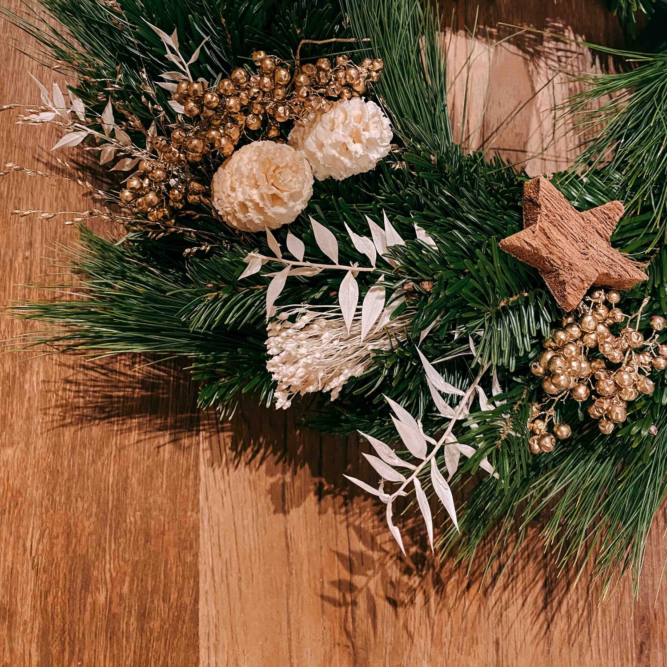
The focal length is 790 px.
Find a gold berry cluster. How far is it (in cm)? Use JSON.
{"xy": [234, 121], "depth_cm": 43.1}
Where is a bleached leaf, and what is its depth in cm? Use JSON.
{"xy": [424, 509], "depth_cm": 38.7}
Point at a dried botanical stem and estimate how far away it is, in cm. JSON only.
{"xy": [443, 435], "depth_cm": 41.3}
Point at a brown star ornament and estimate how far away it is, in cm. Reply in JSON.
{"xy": [571, 244], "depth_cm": 40.5}
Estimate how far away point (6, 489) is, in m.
0.497
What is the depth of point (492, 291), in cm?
40.2
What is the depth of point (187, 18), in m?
0.437
